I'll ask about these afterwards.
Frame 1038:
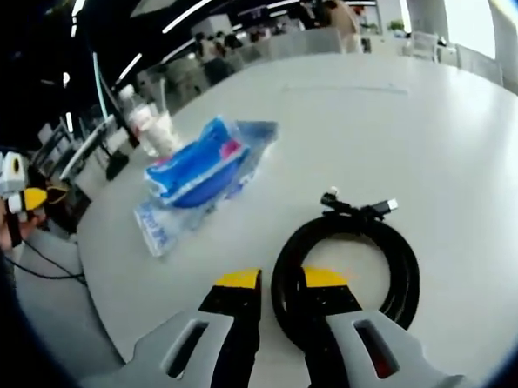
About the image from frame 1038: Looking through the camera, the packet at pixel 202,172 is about 21.9 cm away.
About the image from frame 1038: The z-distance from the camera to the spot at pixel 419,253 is 9.3 cm.
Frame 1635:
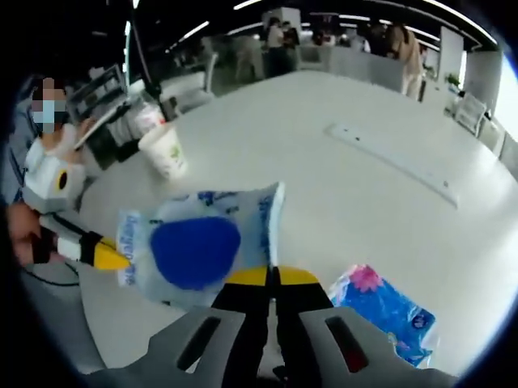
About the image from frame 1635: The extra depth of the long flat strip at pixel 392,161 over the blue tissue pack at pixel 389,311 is 13.4 cm.
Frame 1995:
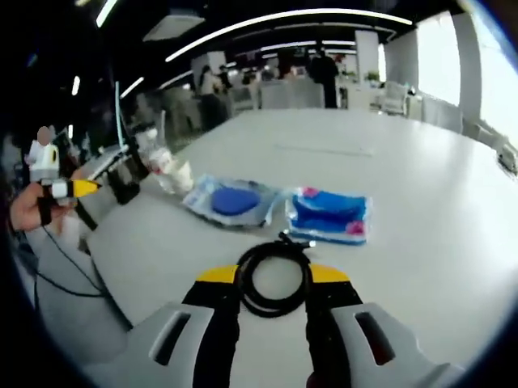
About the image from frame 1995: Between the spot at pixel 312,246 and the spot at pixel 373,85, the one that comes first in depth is the spot at pixel 312,246.
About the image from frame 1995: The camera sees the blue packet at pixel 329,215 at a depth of 25.4 cm.
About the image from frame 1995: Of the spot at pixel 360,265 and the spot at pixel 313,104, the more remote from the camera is the spot at pixel 313,104.
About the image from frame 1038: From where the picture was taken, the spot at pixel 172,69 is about 339.6 cm away.
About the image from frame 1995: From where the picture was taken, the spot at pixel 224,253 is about 25.1 cm away.
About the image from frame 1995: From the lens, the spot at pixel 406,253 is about 18.3 cm away.
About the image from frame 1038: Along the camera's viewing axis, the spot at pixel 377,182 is 14.8 cm out.
